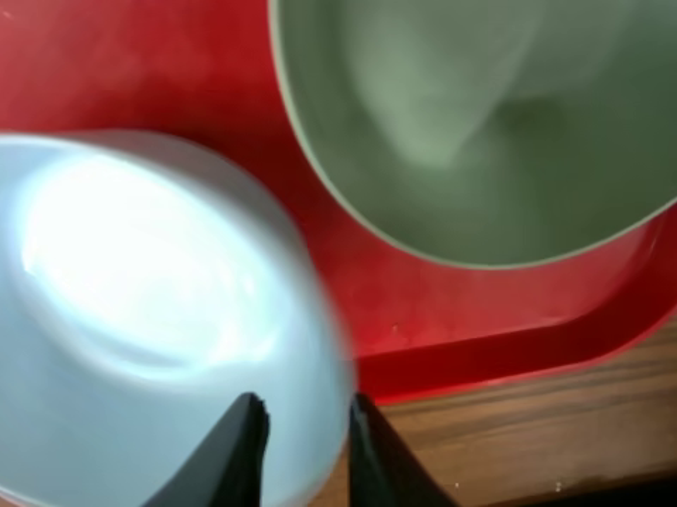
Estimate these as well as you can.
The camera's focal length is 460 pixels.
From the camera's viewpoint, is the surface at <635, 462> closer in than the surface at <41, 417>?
Nope.
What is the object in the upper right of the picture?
It is a pale green bowl.
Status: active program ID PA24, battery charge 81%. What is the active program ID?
PA24
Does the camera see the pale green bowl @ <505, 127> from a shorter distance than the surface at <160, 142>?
Nope.
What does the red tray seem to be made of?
Shiny plastic
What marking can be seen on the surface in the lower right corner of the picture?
It has a brown wood-grain pattern with darker streaks.
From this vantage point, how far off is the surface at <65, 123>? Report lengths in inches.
Approx. 4.9 in.
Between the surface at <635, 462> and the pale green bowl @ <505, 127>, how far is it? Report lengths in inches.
Approx. 10.1 in.
